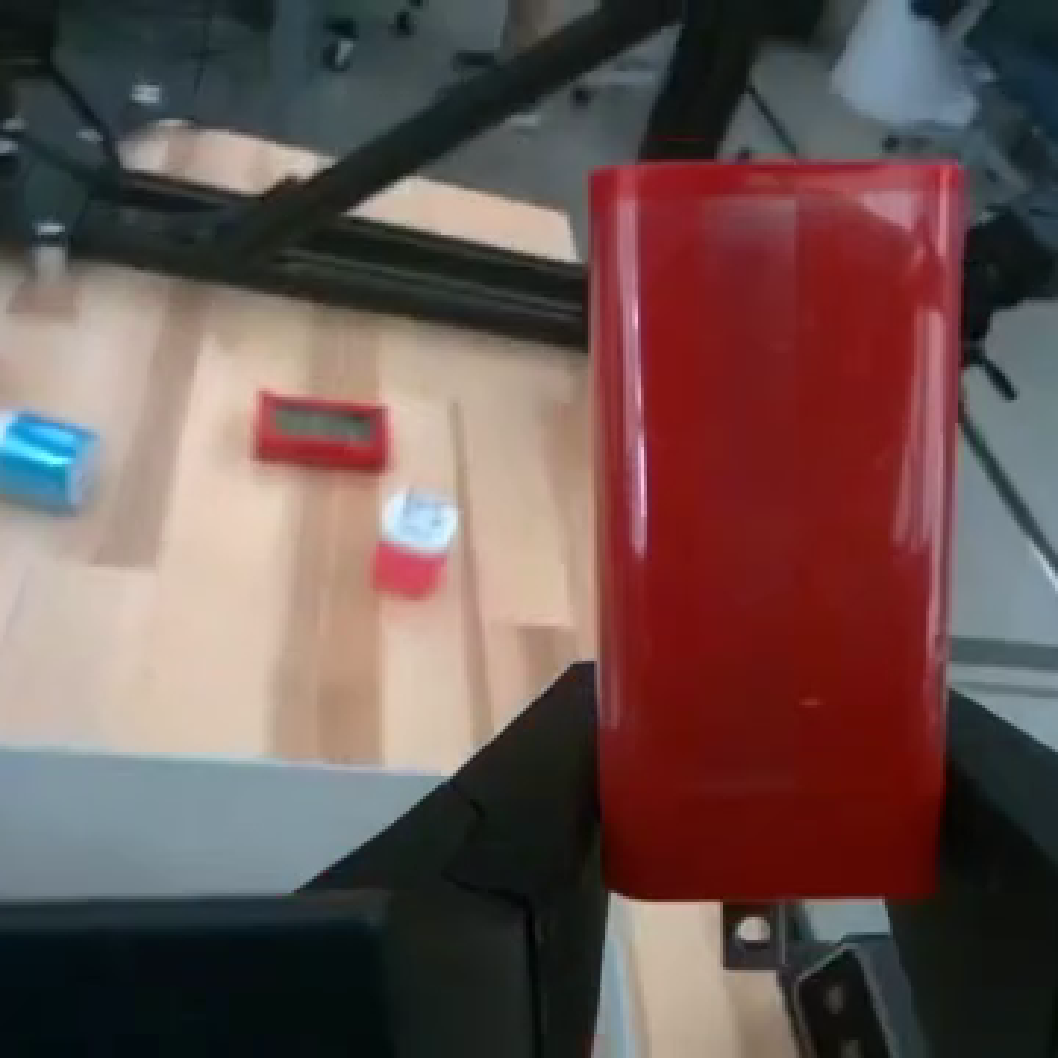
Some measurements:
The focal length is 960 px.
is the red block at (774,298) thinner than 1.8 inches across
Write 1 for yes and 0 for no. 1
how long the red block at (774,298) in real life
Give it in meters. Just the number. 0.06
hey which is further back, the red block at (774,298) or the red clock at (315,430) red clock
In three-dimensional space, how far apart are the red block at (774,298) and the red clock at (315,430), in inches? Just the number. 17
